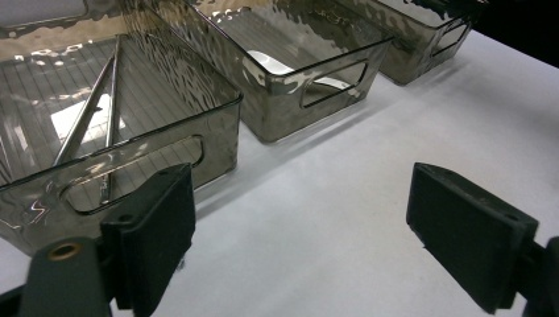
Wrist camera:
What depth would a depth sensor at the camera report for the white worktop @ (342, 198)?
9.5 inches
Is the spot at (154, 256) or is the spot at (137, 56) the farther one from the camera?
The spot at (137, 56)
Out of the spot at (342, 210) and the spot at (538, 69), which one is the farther away?
The spot at (538, 69)
depth from camera for the spot at (405, 57)
13.4 inches
